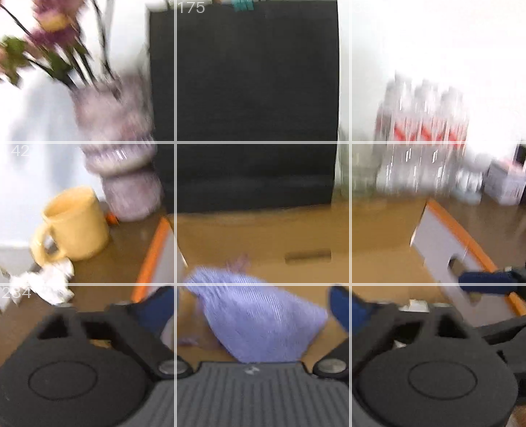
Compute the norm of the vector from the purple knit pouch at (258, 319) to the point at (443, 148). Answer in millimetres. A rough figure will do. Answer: 455
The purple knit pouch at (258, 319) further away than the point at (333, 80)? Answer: No.
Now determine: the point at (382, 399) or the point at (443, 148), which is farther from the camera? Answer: point at (443, 148)
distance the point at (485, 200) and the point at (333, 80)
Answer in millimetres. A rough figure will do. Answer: 458
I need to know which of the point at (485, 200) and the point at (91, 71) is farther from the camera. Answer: point at (485, 200)
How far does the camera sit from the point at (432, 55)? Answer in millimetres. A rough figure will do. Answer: 378
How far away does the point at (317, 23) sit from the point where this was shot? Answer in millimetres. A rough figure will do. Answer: 278
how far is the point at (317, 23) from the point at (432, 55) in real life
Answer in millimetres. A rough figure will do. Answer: 280
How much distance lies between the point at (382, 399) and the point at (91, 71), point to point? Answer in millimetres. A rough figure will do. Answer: 434
